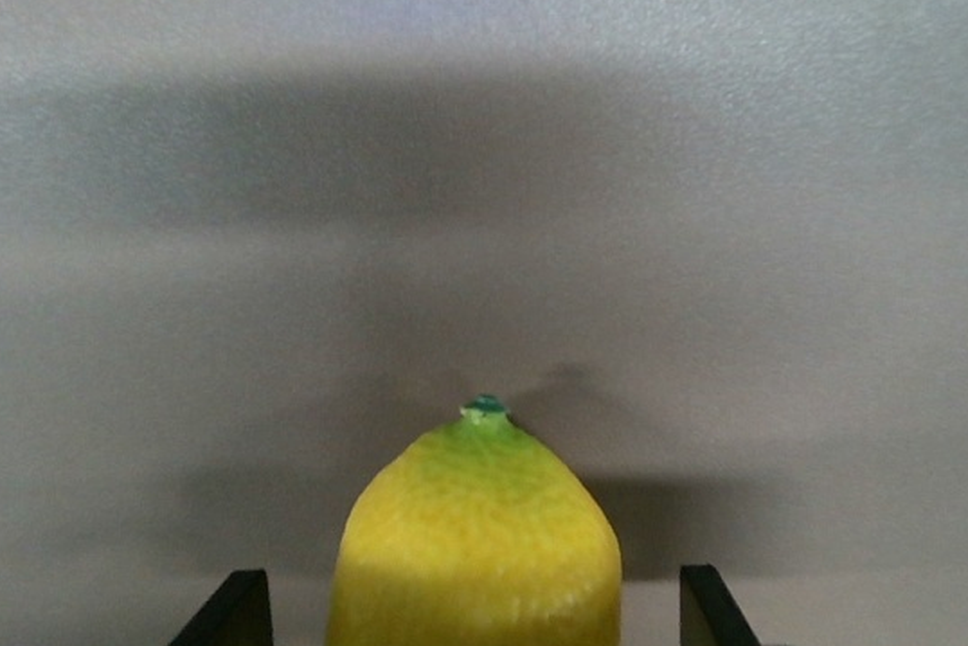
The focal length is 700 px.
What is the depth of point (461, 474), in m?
0.133
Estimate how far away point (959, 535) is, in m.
0.165
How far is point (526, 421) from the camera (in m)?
0.161
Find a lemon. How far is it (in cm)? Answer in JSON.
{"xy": [472, 630], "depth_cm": 11.6}
